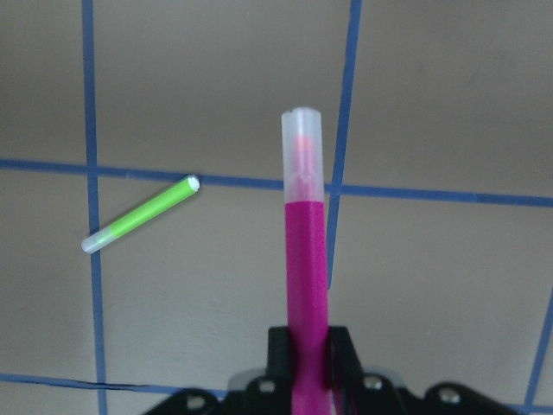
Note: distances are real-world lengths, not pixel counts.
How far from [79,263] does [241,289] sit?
0.554 feet

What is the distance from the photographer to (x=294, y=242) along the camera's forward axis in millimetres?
152

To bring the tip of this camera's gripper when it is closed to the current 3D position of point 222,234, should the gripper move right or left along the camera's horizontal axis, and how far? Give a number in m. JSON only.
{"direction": "left", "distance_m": 0.070}

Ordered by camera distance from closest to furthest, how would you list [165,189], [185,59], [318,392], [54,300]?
[318,392] → [185,59] → [165,189] → [54,300]

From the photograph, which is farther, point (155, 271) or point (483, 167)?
point (155, 271)

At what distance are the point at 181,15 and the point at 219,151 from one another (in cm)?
12.5

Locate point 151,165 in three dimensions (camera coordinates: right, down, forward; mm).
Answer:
(-126, -38, 387)

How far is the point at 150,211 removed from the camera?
1.256 feet

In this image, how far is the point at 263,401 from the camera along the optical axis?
0.107 m

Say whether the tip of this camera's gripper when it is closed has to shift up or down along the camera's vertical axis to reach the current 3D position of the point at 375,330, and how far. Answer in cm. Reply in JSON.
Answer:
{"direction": "down", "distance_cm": 7.2}

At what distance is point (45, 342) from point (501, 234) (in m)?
0.490

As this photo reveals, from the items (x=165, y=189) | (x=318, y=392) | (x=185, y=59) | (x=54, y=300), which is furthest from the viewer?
(x=54, y=300)

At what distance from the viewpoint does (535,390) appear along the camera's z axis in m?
0.431

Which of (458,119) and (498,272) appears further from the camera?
(498,272)

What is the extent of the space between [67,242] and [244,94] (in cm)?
23.3

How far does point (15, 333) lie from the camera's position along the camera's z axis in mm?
430

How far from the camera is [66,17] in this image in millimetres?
359

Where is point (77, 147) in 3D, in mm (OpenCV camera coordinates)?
(-197, -55, 385)

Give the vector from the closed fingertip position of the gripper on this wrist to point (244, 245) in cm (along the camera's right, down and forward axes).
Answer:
(-4.8, -1.9, 24.3)

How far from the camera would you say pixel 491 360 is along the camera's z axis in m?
0.425

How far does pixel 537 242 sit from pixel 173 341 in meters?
0.386

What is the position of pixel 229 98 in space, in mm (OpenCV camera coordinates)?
(-49, -99, 372)

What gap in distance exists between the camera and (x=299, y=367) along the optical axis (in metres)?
0.143

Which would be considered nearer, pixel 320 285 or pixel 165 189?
pixel 320 285

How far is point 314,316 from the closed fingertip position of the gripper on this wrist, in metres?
0.024

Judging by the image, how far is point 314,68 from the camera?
0.364 meters

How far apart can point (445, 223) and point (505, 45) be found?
0.558 ft
